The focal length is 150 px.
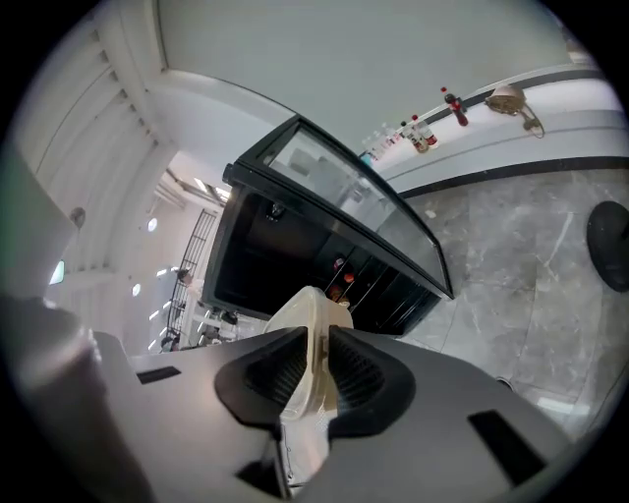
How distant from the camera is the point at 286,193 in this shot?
25.2cm

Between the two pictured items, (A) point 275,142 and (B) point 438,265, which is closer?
(A) point 275,142

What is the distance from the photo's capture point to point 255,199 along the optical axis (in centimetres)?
31.6

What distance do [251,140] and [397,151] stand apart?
134.8 centimetres

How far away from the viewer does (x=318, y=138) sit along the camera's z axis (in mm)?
435

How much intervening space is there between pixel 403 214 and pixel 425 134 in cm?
55.1

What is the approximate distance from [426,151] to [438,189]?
0.37m

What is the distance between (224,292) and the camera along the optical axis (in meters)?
0.42

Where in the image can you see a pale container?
(309, 307)

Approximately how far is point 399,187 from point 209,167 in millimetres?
2848

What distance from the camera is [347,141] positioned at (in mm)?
1132

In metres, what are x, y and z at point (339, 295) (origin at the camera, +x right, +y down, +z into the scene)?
(0.091, 0.162, 0.585)

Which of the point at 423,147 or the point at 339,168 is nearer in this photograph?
the point at 339,168

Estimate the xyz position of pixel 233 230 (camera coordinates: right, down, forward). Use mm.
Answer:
(-193, -57, 314)

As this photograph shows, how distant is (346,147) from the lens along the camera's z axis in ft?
1.57

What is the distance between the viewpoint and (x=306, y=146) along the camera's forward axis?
0.38 metres

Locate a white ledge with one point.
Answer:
(556, 127)

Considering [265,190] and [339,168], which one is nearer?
[265,190]

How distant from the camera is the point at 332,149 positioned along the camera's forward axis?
1.523 feet

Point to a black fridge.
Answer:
[271,258]

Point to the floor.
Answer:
[510, 290]
